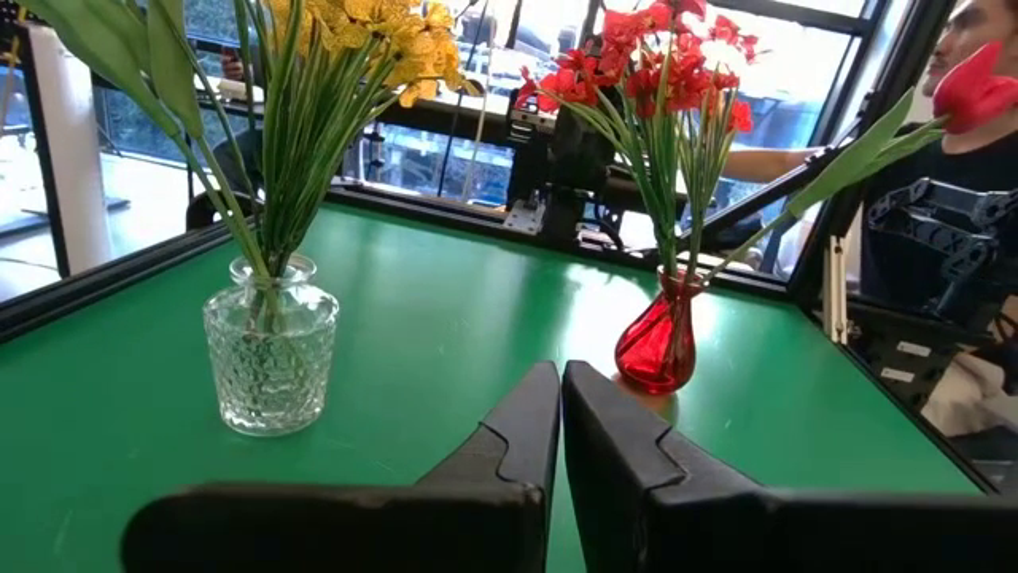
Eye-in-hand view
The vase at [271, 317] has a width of 7.5 centimeters.
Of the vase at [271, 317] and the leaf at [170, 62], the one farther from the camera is the vase.
